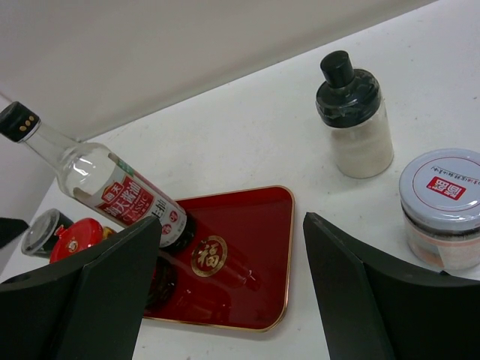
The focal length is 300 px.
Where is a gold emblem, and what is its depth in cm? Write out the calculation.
Pixel: (208, 255)
Edge pixels: (196, 274), (223, 239)
Size in pixels = sqrt((223 - 196)**2 + (274 - 239)**2) = 44 px
True size ~ 5.5 cm
Depth = focal length * true size / size in pixels = 300 * 5.5 / 44 = 37.5 cm
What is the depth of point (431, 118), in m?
0.34
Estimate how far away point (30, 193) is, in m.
0.77
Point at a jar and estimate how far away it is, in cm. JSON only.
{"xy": [440, 181], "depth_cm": 20.3}
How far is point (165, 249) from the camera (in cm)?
39.9
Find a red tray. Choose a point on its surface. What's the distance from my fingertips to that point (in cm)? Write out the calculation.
Where the fingertips would meet: at (231, 221), depth ~ 14.9 cm
Red tray: at (234, 268), depth ~ 35.1 cm
Ahead = object depth - fingertip depth = 35.1 - 14.9 = 20.2 cm
Right of the fingertips ~ -0.3 cm
Down from the fingertips ~ 8.2 cm
Straight-line distance = sqrt(ahead**2 + right**2 + down**2) = sqrt(20.2**2 + (-0.3)**2 + 8.2**2) = 21.8 cm
